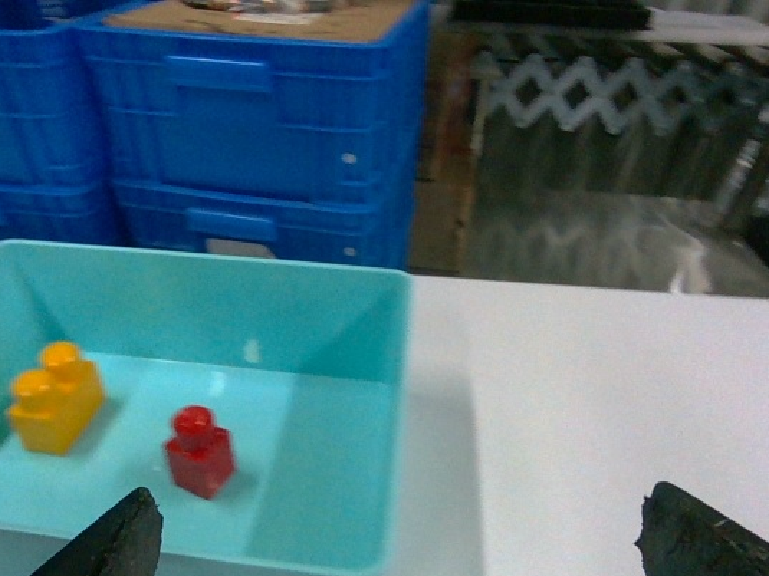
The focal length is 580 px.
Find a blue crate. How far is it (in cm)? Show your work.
Position in the image: (276, 118)
Edges: (253, 37), (261, 195)
Size in the image = √((261 − 253)² + (195 − 37)²) = 158 px
True size ≈ 15.3 cm
Distance from the camera = focal length × true size / size in the image = 580 × 15.3 / 158 = 56.2 cm
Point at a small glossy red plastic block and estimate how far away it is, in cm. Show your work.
Position in the image: (199, 453)
Edges: (172, 478), (222, 428)
Size in the image = √((222 − 172)² + (478 − 428)²) = 71 px
True size ≈ 4.6 cm
Distance from the camera = focal length × true size / size in the image = 580 × 4.6 / 71 = 37.6 cm
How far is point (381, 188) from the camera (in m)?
0.629
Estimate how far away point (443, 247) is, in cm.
106.8
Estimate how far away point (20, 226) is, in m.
0.673
